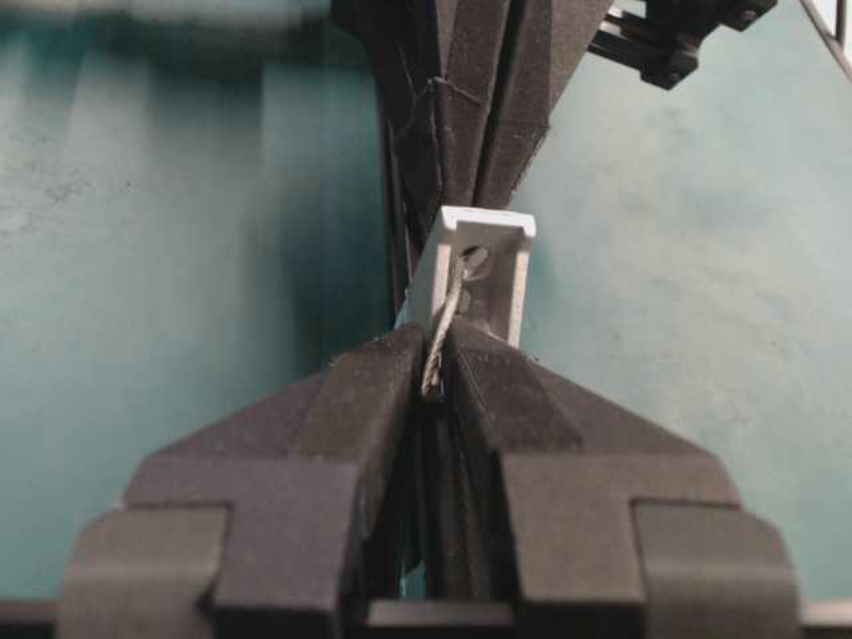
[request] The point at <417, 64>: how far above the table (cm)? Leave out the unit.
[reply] 7.0
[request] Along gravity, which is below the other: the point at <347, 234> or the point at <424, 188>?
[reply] point at <347, 234>
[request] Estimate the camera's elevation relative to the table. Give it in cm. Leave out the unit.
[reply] 17.5
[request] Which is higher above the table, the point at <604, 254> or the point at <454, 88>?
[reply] point at <454, 88>
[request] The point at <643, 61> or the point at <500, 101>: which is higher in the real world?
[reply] point at <500, 101>
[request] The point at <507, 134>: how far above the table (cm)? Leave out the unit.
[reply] 7.1
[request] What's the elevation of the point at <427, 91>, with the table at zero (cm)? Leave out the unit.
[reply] 7.3
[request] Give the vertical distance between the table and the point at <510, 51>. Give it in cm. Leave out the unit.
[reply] 8.1
